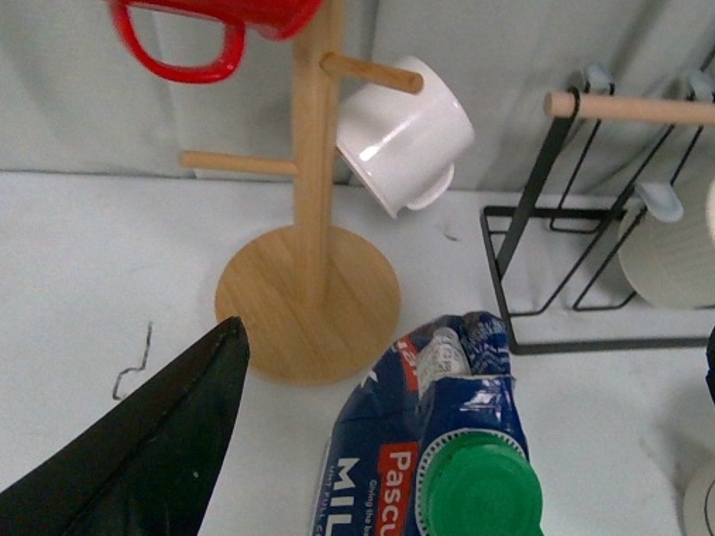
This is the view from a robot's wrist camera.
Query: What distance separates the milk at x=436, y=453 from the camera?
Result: approx. 14.2 cm
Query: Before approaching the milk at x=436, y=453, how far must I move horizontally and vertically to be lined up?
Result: 0.4 cm left, 5.5 cm down
